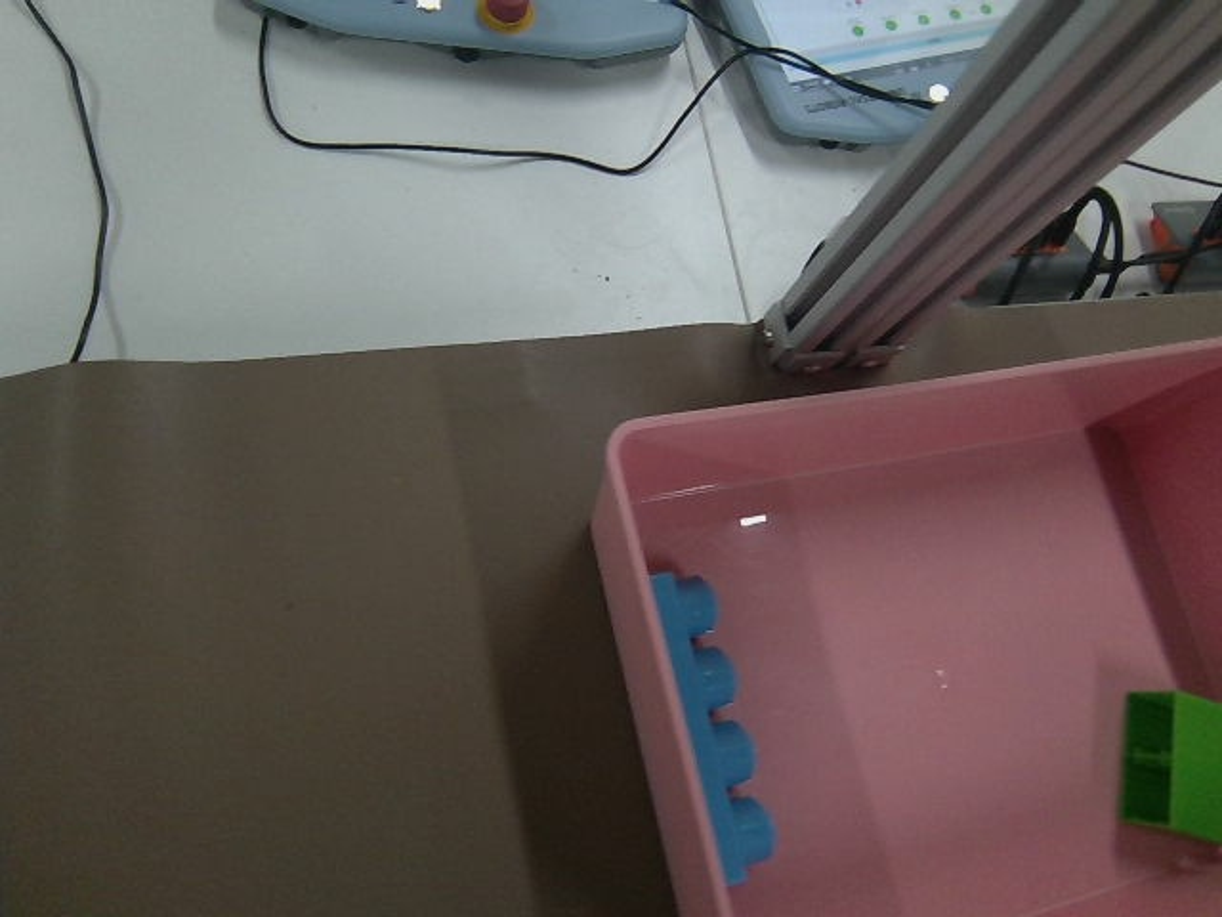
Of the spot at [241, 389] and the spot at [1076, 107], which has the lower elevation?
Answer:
The spot at [241, 389]
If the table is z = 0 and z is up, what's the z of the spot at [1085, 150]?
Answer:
About 18.5 centimeters
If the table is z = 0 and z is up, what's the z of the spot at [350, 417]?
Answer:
About 0.0 centimeters
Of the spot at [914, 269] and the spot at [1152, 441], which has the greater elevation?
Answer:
The spot at [914, 269]
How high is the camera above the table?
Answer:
About 40.5 centimeters
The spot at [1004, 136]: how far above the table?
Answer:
About 19.3 centimeters
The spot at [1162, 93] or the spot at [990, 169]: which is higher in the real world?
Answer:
The spot at [1162, 93]
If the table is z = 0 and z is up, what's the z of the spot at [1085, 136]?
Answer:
About 19.4 centimeters
